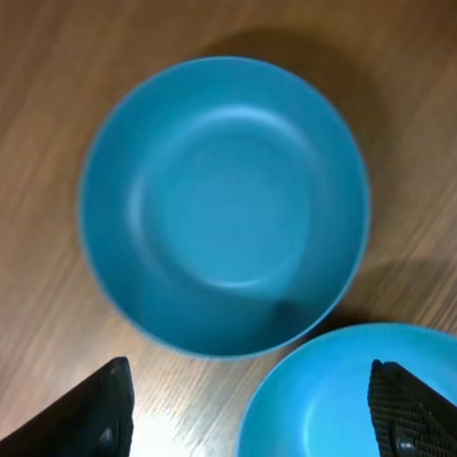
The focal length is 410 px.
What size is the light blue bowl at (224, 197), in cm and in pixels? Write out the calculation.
True span ≈ 20.3 cm
Edges: (158, 339), (291, 74)
Span in pixels = √((291 − 158)² + (339 − 74)²) = 297 px
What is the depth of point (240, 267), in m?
0.316
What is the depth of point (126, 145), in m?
0.303
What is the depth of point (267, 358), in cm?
31.3
